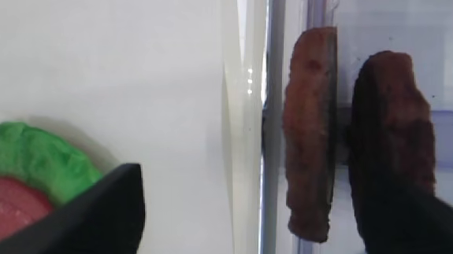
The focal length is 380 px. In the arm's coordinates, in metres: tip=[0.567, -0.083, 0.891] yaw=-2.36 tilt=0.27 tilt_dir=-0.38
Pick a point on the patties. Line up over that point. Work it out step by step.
Patties: at (311, 153)
Spot straight below the gripper: (271, 128)
Offset right in the picture: about 0.019 m
Offset up in the picture: about 0.008 m, ignoring height (the point only appears below the landing spot because of the viewpoint)
Picture right, in the arm's axes = (cos(yaw), sin(yaw)) = (cos(-2.36), sin(-2.36)) = (-0.710, -0.704)
Picture up, in the arm's axes = (-sin(yaw), cos(yaw)) = (0.704, -0.710)
Move = offset right * picture right + offset up * picture up = 0.019 * (-0.710, -0.704) + 0.008 * (0.704, -0.710) = (-0.008, -0.019) m
New position = tip + move = (0.567, -0.083) + (-0.008, -0.019) = (0.559, -0.102) m
Distance to move = sqrt((-0.008)^2 + (-0.019)^2) = 0.021 m
Already lined up (within 0.02 m)? 0.021 >= 0.02, so no
